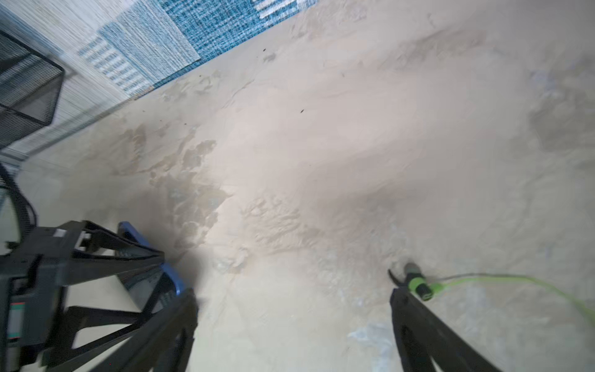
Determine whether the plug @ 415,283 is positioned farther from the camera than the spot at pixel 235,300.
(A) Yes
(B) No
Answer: (B) No
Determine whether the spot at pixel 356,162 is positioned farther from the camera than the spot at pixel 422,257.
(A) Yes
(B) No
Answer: (A) Yes
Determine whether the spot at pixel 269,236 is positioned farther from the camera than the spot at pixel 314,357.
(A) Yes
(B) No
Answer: (A) Yes
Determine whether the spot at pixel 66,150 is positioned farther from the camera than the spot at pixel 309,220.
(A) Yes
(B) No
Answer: (A) Yes
